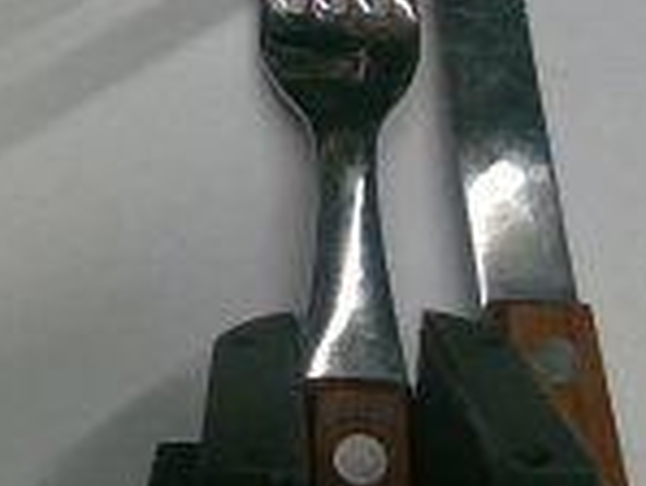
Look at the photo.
From this vantage point, how far off is the knife at 492,141? Roughly is fine.

13 cm

distance from camera to the fork at 344,54? Roughly is fine.

14 cm

I'd like the distance from the camera to the spot at 80,88. Roughly is fine.

14 cm

camera to the spot at 470,331 distance pls
Roughly is fine.

9 cm

Is the spot at 635,392 farther from the camera than the spot at 613,41, or is it the other way around?

The spot at 613,41

How far is the spot at 2,184 from me, looking through this camera? Roughly is fine.

13 cm

How much more distant from the viewpoint is the spot at 19,23 than the spot at 15,397? Roughly is fine.

3 cm

